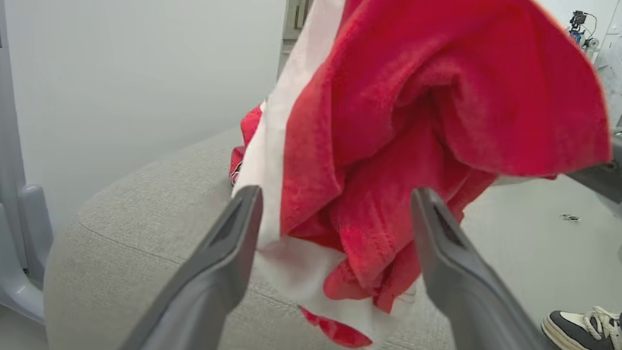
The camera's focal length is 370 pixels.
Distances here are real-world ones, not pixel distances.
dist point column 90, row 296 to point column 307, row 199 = 14.6 inches
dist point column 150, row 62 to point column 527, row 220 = 57.8 inches
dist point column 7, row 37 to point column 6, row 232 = 12.0 inches
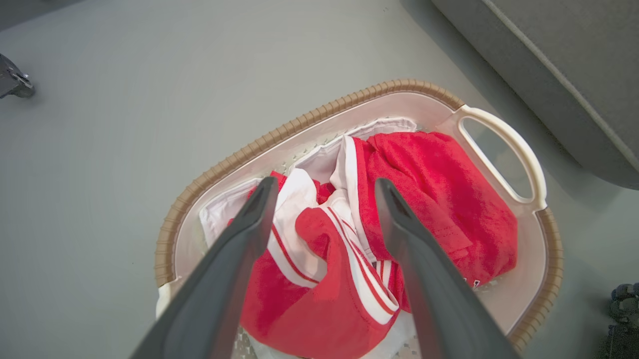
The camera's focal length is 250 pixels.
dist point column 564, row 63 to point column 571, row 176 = 8.4 inches
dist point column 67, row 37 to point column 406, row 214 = 22.9 inches
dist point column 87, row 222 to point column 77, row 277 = 2.7 inches
